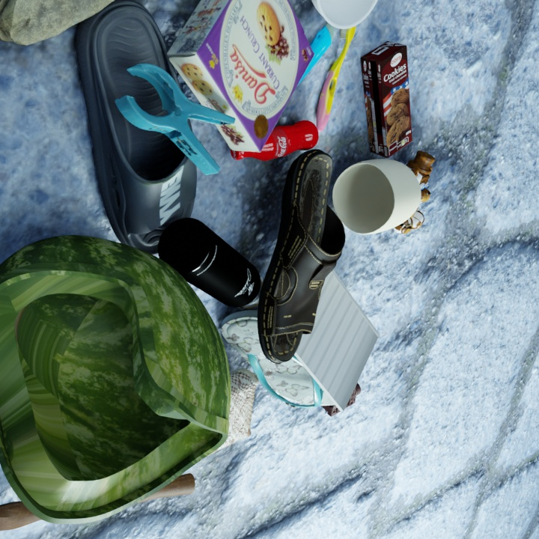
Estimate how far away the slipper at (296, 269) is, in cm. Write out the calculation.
Edges: (327, 153), (278, 363)
Actual size parallel to the image plane ≈ 26.4 cm
Size in pixels = √((327 − 278)² + (363 − 153)²) = 216 px
Focal length ≈ 690 px
Distance from the camera = focal length × actual size ÷ size in pixels = 690 × 26.4 ÷ 216 = 84.3 cm
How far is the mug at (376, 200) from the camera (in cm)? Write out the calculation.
Edges: (331, 196), (421, 196)
Actual size parallel to the image plane ≈ 12.4 cm
Size in pixels = 421 − 331 = 90 px
Distance from the camera = focal length × actual size ÷ size in pixels = 690 × 12.4 ÷ 90 = 95.1 cm
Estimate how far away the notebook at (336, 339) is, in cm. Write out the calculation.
Edges: (334, 271), (342, 408)
Actual size parallel to the image plane ≈ 19.0 cm
Size in pixels = √((342 − 334)² + (408 − 271)²) = 137 px
Distance from the camera = focal length × actual size ÷ size in pixels = 690 × 19.0 ÷ 137 = 95.7 cm
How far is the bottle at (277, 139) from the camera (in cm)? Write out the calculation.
Edges: (231, 155), (318, 129)
Actual size parallel to the image plane ≈ 10.7 cm
Size in pixels = √((318 − 231)² + (155 − 129)²) = 91 px
Distance from the camera = focal length × actual size ÷ size in pixels = 690 × 10.7 ÷ 91 = 81.1 cm
